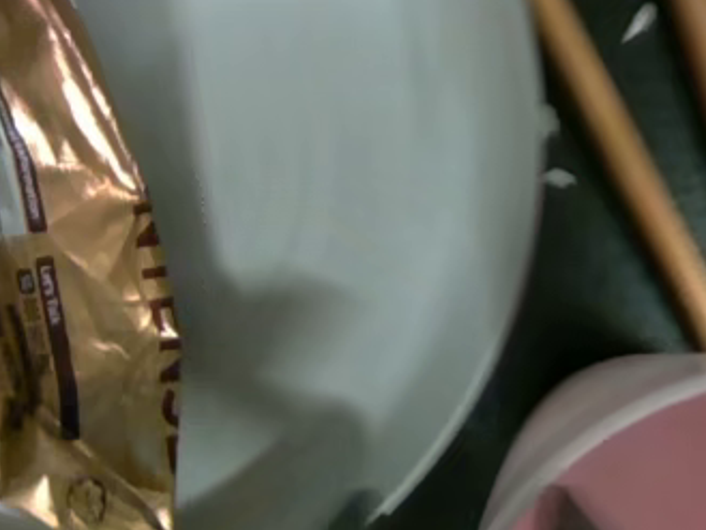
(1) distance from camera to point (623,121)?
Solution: 137 millimeters
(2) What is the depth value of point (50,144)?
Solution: 129 millimeters
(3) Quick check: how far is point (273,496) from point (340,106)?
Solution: 79 millimeters
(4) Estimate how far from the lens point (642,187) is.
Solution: 138 millimeters
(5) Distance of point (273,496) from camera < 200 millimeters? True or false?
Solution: True
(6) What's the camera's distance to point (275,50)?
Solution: 138 millimeters
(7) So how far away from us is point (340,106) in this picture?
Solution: 139 millimeters
